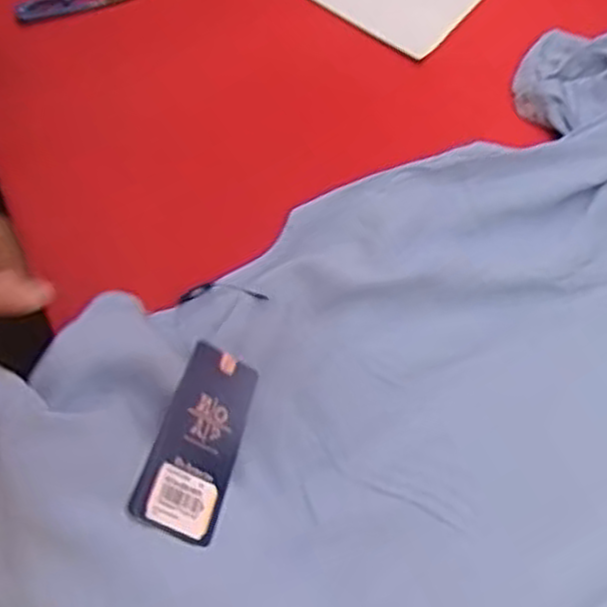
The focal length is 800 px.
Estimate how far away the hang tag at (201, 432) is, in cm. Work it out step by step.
Endpoints: (236, 359), (166, 531)
True span ≈ 10.7 cm
Span in the image = √((236 - 166)² + (531 - 359)²) = 186 px
Depth = focal length × true span / span in the image = 800 × 10.7 / 186 = 46.0 cm
